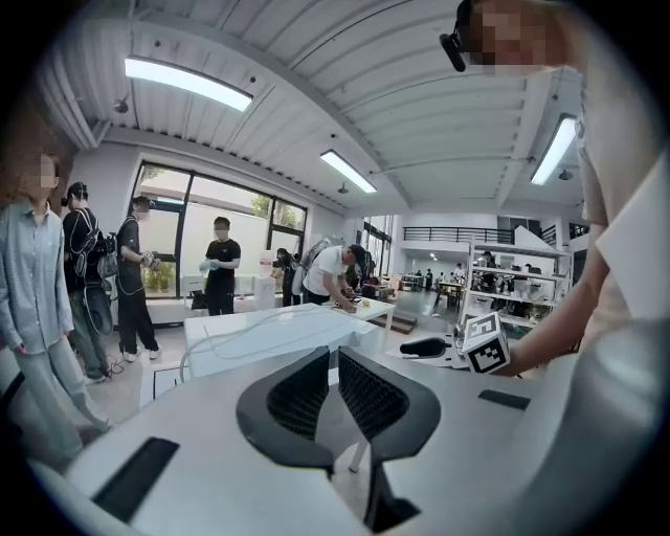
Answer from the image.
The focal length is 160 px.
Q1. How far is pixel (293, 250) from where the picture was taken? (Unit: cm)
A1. 391

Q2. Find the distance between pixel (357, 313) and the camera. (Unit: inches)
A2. 63

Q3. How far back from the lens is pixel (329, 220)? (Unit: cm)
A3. 425

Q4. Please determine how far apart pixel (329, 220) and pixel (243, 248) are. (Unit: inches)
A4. 93

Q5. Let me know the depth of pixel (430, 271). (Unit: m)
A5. 5.18

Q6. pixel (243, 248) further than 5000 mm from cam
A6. no

